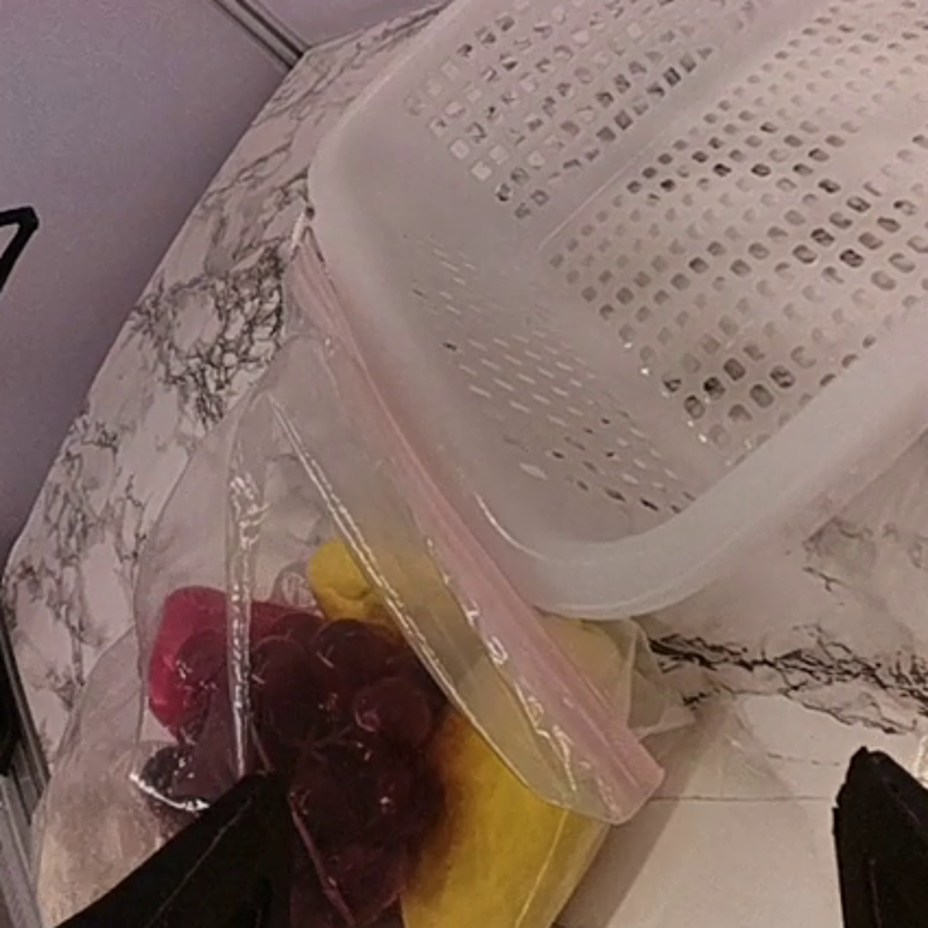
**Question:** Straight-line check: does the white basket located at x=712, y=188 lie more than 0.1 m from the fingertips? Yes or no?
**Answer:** Yes.

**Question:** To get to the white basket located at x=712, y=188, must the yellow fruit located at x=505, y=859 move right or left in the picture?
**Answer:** right

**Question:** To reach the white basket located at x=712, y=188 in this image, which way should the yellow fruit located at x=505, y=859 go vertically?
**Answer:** up

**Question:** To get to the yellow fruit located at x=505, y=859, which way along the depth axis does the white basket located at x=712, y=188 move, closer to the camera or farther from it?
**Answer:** closer

